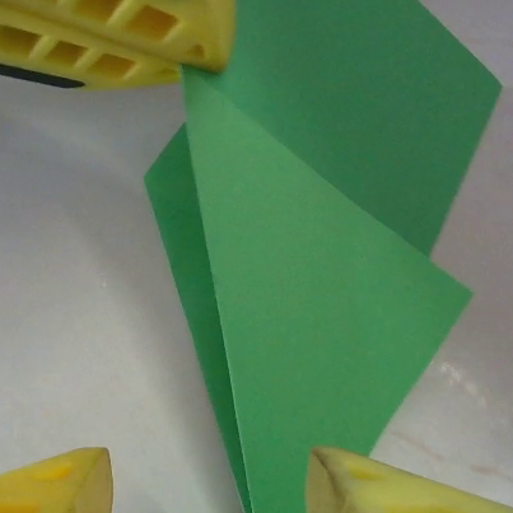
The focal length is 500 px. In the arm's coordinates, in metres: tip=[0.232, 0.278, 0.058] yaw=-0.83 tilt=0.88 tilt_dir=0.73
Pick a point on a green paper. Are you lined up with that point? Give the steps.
Green paper: at (390, 133)
Spot straight below the gripper: (206, 487)
Error right in the image ≈ 0.060 m
Error up in the image ≈ 0.107 m
Image right, in the arm's axes = (cos(yaw), sin(yaw)) = (cos(-0.83), sin(-0.83)) = (0.675, -0.738)
Image up, in the arm's axes = (-sin(yaw), cos(yaw)) = (0.738, 0.675)
Move = error right × image right + error up × image up = 0.060 × (0.675, -0.738) + 0.107 × (0.738, 0.675) = (0.119, 0.028) m
Goal = tip + move = (0.232, 0.278) + (0.119, 0.028) = (0.351, 0.306) m
Distance to move = √(0.119² + 0.028²) = 0.122 m
Lined up (within 0.02 m)? 0.122 ≥ 0.02, so no
